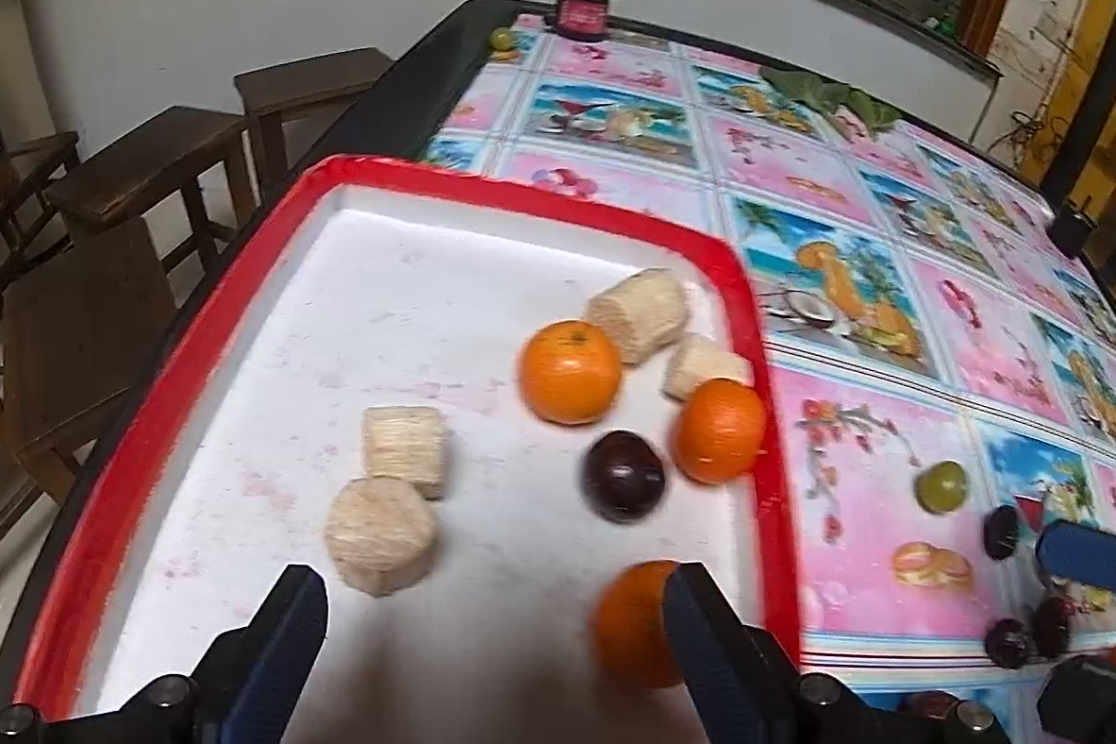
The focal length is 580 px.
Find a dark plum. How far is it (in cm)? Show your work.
Location: (623, 477)
Edges: (592, 447), (654, 509)
Size in pixels = sqrt((654 - 592)**2 + (509 - 447)**2) = 88 px
Real size ~ 2.8 cm
Distance = focal length * real size / size in pixels = 580 * 2.8 / 88 = 18.5 cm
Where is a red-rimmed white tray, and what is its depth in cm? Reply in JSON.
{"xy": [212, 330], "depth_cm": 19.1}
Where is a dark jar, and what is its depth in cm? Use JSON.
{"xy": [582, 5], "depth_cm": 49.1}
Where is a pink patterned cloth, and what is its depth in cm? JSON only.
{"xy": [854, 255], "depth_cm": 32.0}
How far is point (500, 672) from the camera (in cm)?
15.6
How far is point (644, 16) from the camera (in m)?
1.075
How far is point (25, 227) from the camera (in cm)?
92.6
